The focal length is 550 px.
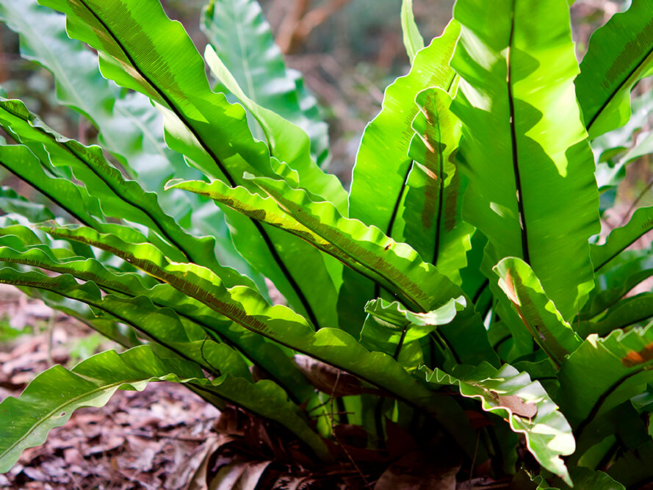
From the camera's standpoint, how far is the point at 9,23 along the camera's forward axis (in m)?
0.92

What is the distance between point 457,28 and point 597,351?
37 cm

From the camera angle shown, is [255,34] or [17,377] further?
[17,377]

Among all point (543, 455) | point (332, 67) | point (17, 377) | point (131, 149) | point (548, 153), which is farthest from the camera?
point (332, 67)

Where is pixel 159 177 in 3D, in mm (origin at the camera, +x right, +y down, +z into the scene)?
(-280, -113, 921)

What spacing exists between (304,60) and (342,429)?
9.08ft

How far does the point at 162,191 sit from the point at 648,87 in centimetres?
186

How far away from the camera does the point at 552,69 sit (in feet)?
1.71

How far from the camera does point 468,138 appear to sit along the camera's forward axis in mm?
588

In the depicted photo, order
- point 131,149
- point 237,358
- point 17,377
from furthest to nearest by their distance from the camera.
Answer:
point 17,377 → point 131,149 → point 237,358

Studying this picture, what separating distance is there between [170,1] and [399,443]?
405 centimetres

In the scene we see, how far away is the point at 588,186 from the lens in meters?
0.59

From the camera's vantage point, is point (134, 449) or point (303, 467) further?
point (134, 449)

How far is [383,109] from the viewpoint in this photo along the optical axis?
650mm

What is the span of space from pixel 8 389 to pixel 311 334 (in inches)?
36.8

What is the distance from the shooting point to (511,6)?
1.61 ft

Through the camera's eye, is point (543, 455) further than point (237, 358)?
No

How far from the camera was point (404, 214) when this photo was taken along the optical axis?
676 millimetres

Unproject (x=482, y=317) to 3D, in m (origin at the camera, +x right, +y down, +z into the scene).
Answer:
(0.25, 0.11, 0.85)

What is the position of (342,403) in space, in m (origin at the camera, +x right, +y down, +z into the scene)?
(0.02, 0.24, 0.83)

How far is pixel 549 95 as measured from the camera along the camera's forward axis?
0.54m

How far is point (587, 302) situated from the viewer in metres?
0.81

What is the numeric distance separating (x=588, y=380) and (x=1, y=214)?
3.98 meters
